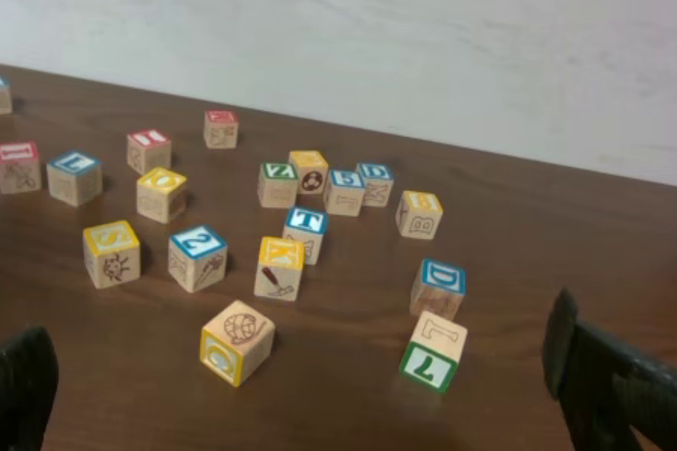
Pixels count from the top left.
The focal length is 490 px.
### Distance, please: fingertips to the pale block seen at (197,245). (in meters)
0.24 meters

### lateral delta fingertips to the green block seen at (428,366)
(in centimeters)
8 centimeters to the right

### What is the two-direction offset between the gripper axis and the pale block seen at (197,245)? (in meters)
0.07 meters to the left, 0.10 meters down

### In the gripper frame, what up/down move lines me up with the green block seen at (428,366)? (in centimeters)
15 centimeters down

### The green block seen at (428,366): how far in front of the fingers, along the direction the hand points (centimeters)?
15 centimeters

